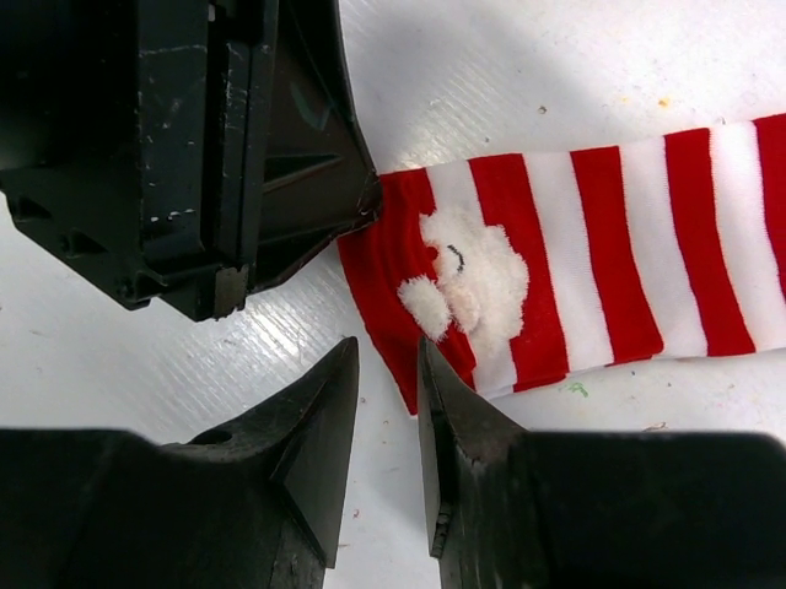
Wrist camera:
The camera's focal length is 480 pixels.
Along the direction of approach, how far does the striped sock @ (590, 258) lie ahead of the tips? around 3.5 cm
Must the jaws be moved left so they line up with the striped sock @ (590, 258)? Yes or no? no
